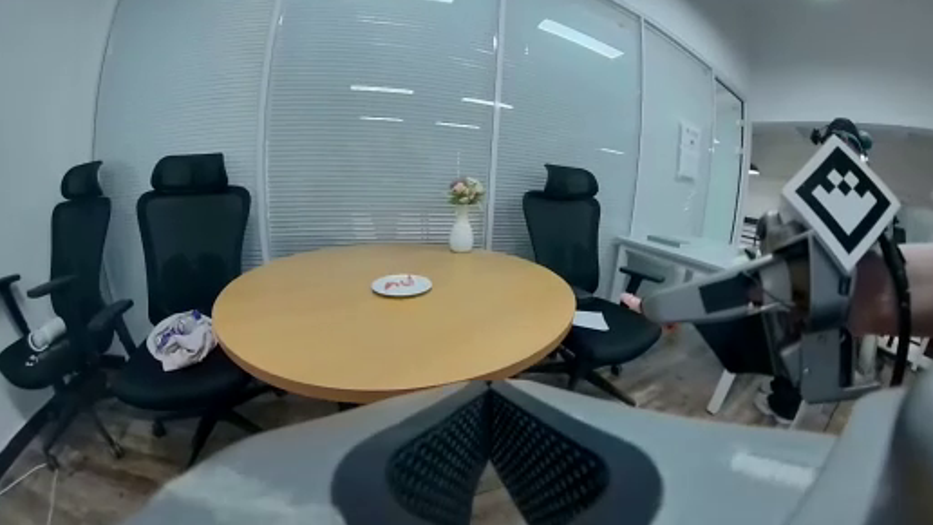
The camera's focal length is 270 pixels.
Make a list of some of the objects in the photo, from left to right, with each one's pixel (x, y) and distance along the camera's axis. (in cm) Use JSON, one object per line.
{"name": "white plate", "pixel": [404, 285], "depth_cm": 69.0}
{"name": "white vase", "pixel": [461, 238], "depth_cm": 110.2}
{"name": "flower bouquet", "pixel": [465, 192], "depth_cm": 103.2}
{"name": "black office chair", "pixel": [563, 218], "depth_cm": 132.3}
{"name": "white paper sheet", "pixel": [595, 321], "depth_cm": 116.6}
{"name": "white paper sheet", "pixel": [689, 136], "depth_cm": 179.8}
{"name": "white desk", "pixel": [698, 256], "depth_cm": 124.3}

